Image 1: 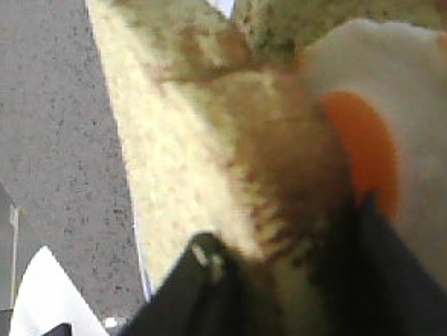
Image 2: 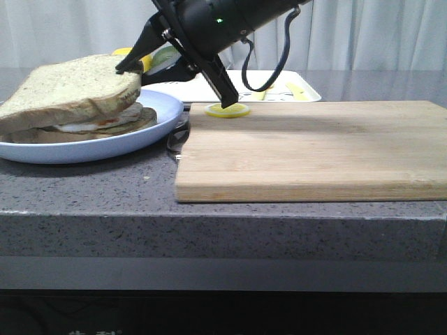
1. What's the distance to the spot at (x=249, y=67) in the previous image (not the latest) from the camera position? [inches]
4.3 in
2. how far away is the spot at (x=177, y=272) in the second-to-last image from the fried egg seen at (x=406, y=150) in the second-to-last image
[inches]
2.4 in
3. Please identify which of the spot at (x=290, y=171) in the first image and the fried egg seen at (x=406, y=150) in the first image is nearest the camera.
The spot at (x=290, y=171) in the first image
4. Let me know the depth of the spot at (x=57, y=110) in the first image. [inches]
17.6 in
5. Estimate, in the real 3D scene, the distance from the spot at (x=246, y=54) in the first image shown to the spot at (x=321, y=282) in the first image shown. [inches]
1.4 in
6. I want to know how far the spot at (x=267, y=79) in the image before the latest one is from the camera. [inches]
4.1 in
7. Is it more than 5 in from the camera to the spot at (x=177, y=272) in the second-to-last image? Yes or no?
No
